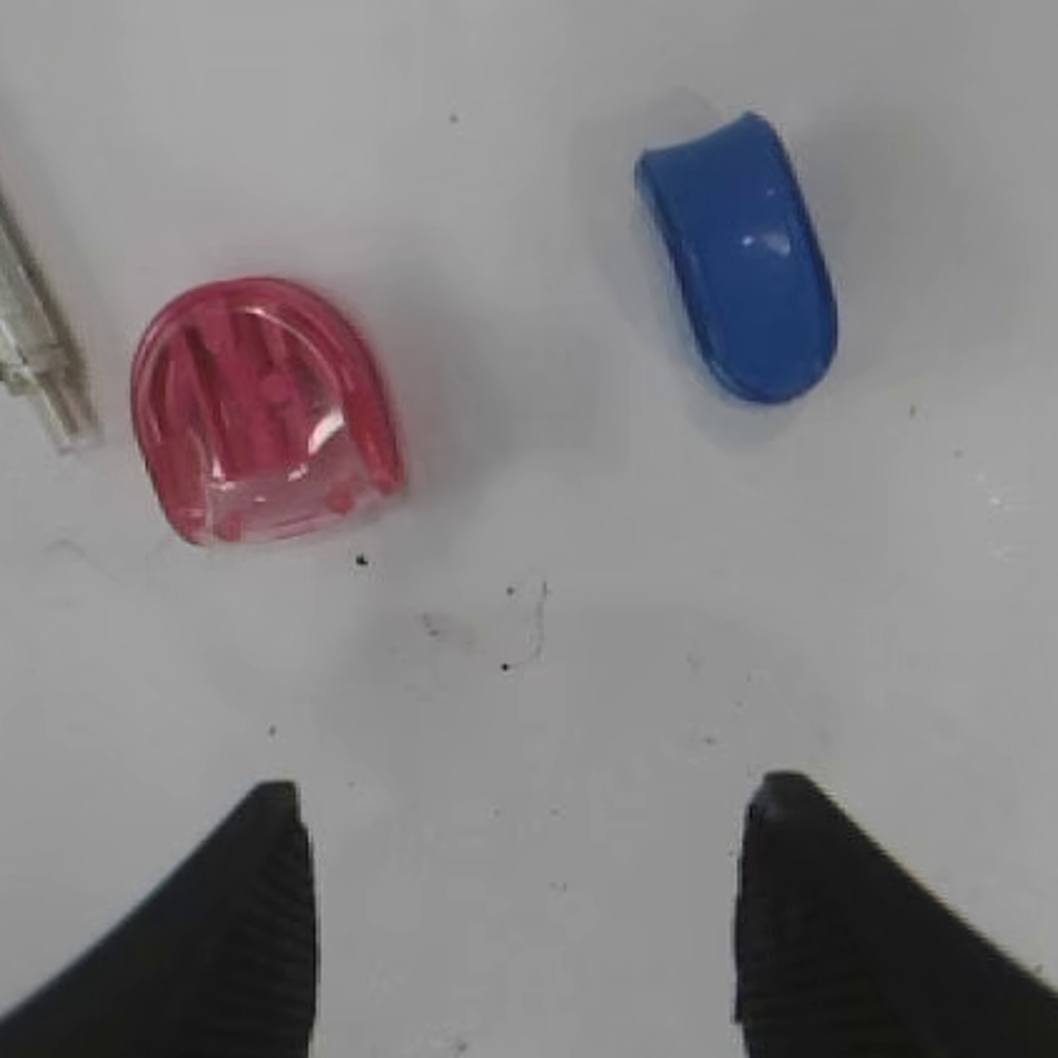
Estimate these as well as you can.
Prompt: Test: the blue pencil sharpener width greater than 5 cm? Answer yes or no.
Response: no

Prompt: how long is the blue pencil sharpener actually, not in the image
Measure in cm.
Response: 3.8

